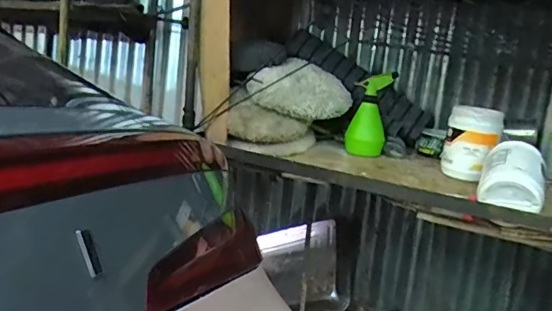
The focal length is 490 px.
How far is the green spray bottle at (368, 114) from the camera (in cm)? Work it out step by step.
Edges: (376, 74), (361, 156)
Physical size ~ 18.4 cm
Size in the image = sqrt((376 - 361)**2 + (156 - 74)**2) = 83 px
Distance = focal length * physical size / size in the image = 490 * 18.4 / 83 = 108.6 cm
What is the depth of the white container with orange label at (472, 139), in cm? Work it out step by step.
Edges: (479, 107), (464, 180)
Physical size ~ 14.4 cm
Size in the image = sqrt((479 - 464)**2 + (180 - 107)**2) = 75 px
Distance = focal length * physical size / size in the image = 490 * 14.4 / 75 = 94.1 cm
